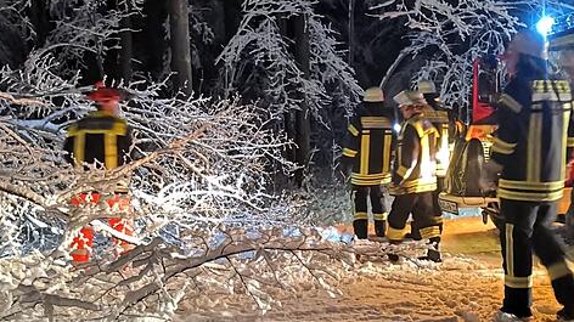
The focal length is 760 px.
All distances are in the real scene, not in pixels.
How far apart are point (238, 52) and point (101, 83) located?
8298 millimetres

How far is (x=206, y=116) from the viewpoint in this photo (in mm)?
7803

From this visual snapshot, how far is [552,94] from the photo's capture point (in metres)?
4.75

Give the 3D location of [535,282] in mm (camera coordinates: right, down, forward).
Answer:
(2046, 1001, 6189)

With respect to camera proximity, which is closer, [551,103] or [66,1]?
[551,103]

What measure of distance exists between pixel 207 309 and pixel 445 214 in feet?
23.6

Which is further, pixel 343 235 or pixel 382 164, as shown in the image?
pixel 343 235

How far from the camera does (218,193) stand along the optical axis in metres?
6.53

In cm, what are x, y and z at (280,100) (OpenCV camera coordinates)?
(-14, -127, 1593)

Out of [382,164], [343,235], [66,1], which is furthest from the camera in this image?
[66,1]

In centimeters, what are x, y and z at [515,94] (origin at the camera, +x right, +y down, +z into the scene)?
(145, -42, 477)

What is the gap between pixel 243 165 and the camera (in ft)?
27.2

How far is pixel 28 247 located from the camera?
709cm

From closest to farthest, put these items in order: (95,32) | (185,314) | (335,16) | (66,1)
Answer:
(185,314) → (95,32) → (66,1) → (335,16)

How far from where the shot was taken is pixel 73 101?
843cm

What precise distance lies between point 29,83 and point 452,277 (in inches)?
182

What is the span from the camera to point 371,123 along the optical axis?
7.79 metres

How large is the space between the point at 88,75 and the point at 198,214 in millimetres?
11618

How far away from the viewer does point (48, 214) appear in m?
5.35

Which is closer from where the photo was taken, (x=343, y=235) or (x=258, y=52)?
(x=343, y=235)

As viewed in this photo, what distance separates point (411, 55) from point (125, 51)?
310 inches

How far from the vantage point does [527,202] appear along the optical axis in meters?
4.75

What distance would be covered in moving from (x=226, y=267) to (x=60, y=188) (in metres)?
1.45
